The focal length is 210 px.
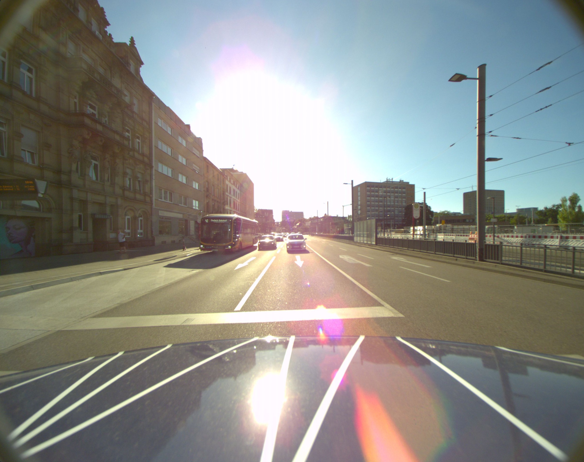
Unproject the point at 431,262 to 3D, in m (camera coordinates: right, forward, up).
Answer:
(8.06, 11.92, -1.67)

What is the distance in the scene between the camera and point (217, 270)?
32.3 ft

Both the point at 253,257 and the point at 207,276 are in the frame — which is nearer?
the point at 207,276

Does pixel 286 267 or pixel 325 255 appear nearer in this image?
pixel 286 267

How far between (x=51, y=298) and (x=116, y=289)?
1.32 m

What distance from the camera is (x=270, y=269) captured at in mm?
9534

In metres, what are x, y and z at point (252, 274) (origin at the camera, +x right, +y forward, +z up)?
(-1.69, 8.62, -1.73)

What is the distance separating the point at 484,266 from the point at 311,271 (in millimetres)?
7682

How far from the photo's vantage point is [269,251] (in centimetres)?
1861

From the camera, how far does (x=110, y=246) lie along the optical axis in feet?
57.0

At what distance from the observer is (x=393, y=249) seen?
1717 cm

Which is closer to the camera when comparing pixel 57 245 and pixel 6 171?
pixel 6 171

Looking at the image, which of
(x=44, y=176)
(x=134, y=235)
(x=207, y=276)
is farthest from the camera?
(x=134, y=235)

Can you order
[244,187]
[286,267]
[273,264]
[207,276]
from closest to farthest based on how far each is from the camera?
[207,276] → [286,267] → [273,264] → [244,187]

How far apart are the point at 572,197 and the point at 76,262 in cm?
6551

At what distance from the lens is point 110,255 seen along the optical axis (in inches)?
598

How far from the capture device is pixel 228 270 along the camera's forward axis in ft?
32.1

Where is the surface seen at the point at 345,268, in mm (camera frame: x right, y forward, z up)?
(2550, 10080, -1720)

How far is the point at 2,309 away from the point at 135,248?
60.4 ft

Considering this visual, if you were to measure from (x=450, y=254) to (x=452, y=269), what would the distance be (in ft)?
4.24

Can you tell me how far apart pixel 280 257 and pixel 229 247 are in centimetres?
435

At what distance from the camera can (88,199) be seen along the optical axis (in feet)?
51.3

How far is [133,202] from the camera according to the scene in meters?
20.3
